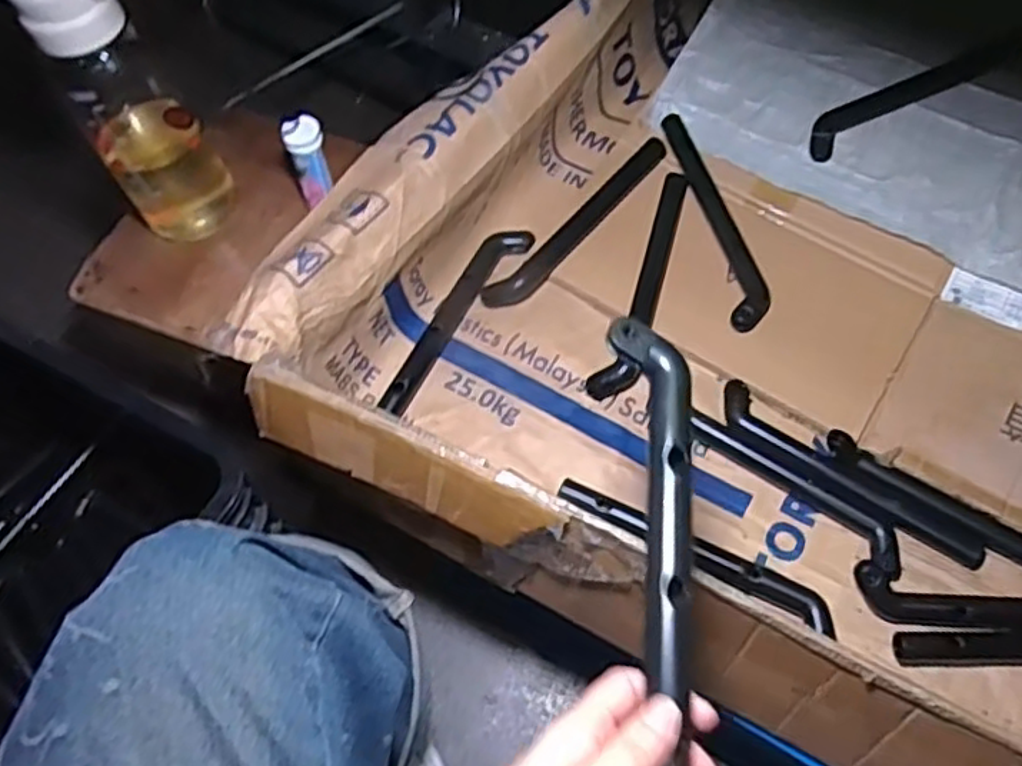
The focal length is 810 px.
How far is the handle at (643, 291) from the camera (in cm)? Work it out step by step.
Opposite edges: (687, 180), (600, 400)
Actual size: about 22.6 cm
Size in pixels = sqrt((687 - 600)^2 + (400 - 180)^2) = 237 px
Distance = focal length * actual size / size in pixels = 810 * 22.6 / 237 = 77.2 cm
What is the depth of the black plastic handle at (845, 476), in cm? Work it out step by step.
Opposite edges: (724, 401), (985, 555)
Actual size: about 26.2 cm
Size in pixels = sqrt((985 - 724)^2 + (555 - 401)^2) = 303 px
Distance = focal length * actual size / size in pixels = 810 * 26.2 / 303 = 70.0 cm
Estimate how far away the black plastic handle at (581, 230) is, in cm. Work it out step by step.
Opposite edges: (490, 307), (666, 149)
Actual size: about 23.2 cm
Size in pixels = sqrt((666 - 490)^2 + (307 - 149)^2) = 237 px
Distance = focal length * actual size / size in pixels = 810 * 23.2 / 237 = 79.3 cm
